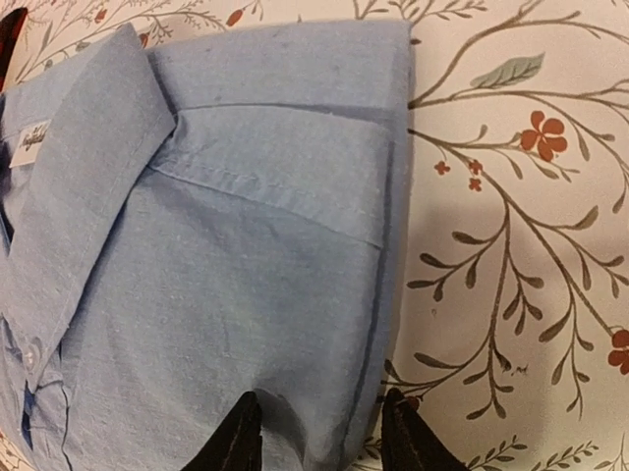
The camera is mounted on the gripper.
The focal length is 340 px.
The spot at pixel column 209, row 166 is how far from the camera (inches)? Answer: around 3.5 inches
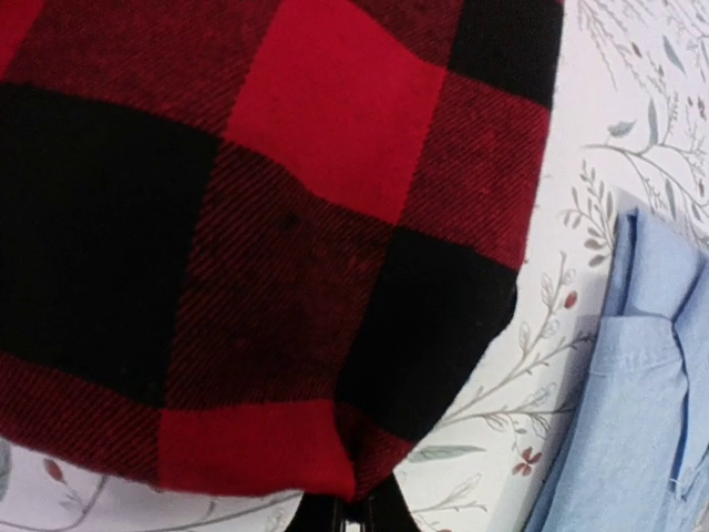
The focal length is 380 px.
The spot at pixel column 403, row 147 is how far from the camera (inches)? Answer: around 2.9 inches
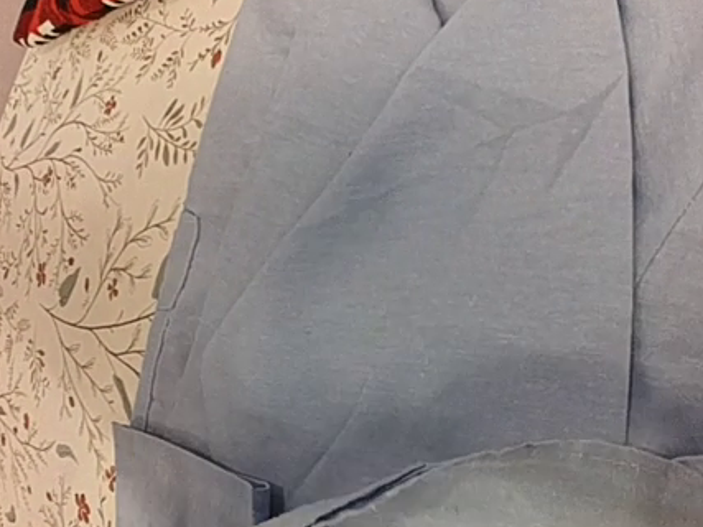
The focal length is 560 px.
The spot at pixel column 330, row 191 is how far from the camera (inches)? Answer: around 7.6 inches
